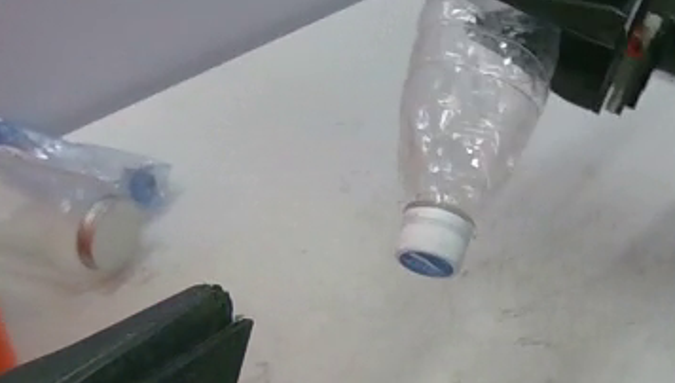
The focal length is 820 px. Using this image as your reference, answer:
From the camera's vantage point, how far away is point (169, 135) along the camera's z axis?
0.78m

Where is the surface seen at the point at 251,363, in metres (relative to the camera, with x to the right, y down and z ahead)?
(-0.054, 0.114, 0.561)

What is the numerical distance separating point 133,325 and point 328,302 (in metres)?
0.48

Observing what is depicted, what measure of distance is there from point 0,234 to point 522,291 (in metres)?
0.38

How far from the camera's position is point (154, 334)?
0.12m

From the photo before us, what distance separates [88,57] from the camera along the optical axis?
78.5 cm

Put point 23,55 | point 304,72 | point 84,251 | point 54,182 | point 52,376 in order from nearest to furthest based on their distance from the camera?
point 52,376
point 84,251
point 54,182
point 23,55
point 304,72

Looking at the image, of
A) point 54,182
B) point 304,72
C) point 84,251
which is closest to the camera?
point 84,251

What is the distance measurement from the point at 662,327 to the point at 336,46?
0.48 metres

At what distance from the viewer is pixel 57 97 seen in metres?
0.78

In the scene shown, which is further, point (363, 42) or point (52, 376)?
point (363, 42)

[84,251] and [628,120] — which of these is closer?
[84,251]

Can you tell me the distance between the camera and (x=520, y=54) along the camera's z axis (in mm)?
413

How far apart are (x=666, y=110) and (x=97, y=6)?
526mm

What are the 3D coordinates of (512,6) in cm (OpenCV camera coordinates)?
(8.7, -9.2, 40.1)

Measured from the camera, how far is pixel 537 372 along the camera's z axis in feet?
1.73

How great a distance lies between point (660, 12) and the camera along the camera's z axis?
1.253 ft

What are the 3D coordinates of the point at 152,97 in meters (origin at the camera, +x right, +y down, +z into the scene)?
(-0.170, -0.089, 0.832)

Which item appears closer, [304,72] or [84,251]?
[84,251]

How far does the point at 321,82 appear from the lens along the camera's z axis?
0.83 meters

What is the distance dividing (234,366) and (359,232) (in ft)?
1.64

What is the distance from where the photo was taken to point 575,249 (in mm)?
616

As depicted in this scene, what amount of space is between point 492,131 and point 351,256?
0.942ft
